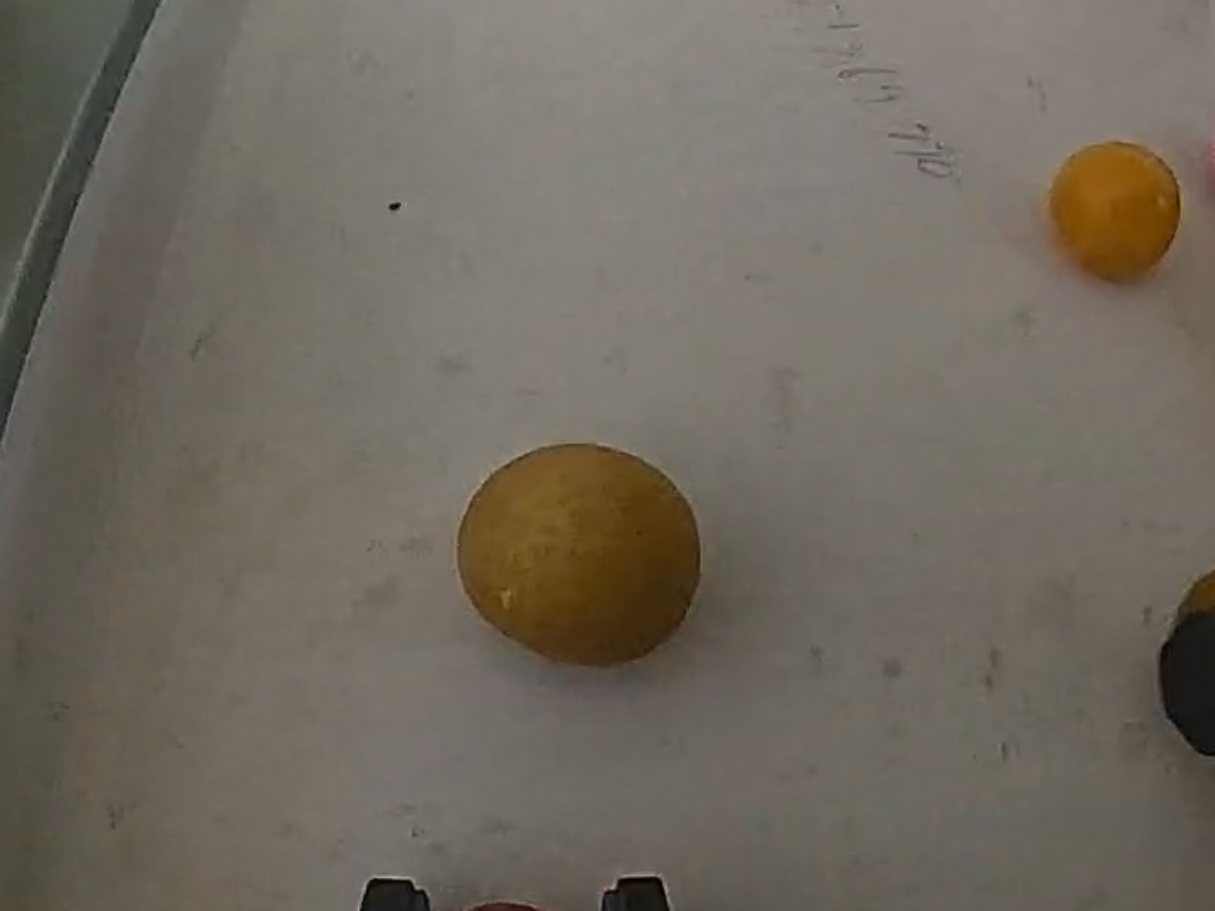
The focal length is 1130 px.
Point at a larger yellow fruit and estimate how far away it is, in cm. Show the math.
Position in the image: (575, 541)
Edge pixels: (456, 554), (699, 554)
Size in the image = 699 - 456 = 243 px
Actual size ≈ 2.7 cm
Depth = focal length × actual size / size in the image = 1130 × 2.7 / 243 = 12.6 cm
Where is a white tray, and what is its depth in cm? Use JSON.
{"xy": [646, 95], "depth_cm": 17.1}
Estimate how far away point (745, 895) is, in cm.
13.1
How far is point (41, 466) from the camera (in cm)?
12.9
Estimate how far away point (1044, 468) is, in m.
0.149
